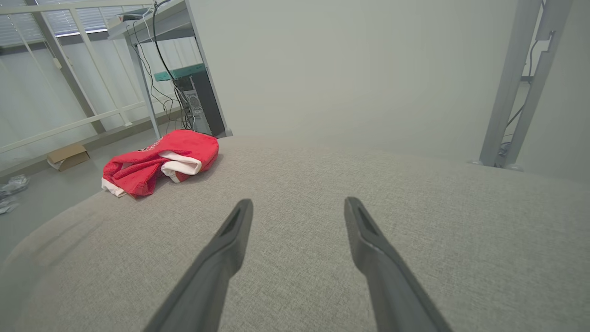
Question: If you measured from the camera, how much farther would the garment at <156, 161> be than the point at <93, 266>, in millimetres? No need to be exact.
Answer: 125 millimetres

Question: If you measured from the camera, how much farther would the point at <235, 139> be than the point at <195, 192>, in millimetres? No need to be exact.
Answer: 212 millimetres

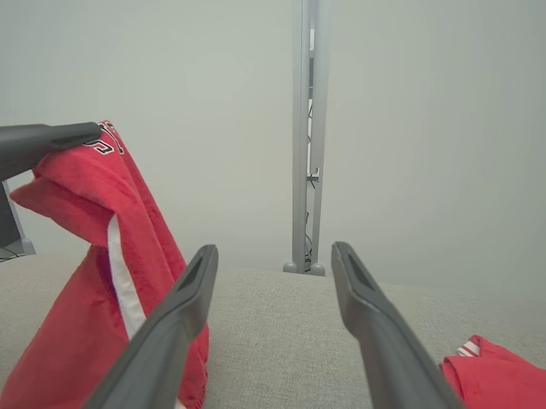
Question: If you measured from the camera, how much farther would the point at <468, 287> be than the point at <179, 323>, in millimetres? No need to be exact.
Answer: 625 millimetres

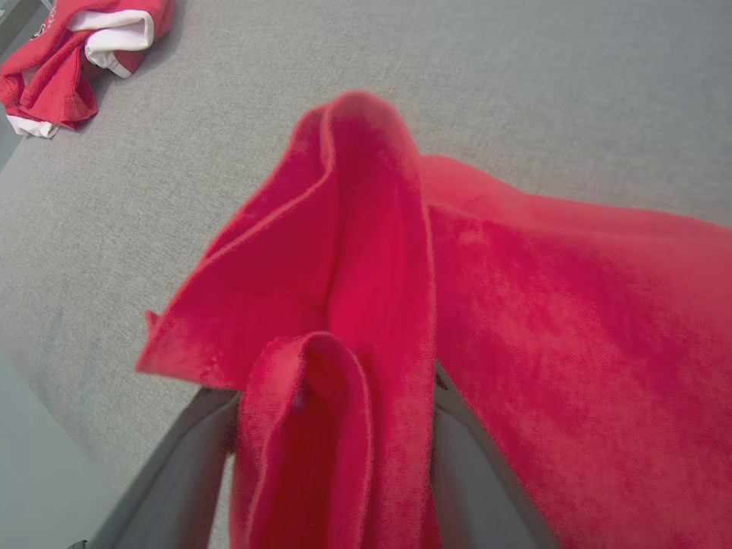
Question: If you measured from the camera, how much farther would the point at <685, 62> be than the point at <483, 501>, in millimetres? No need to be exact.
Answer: 82 millimetres

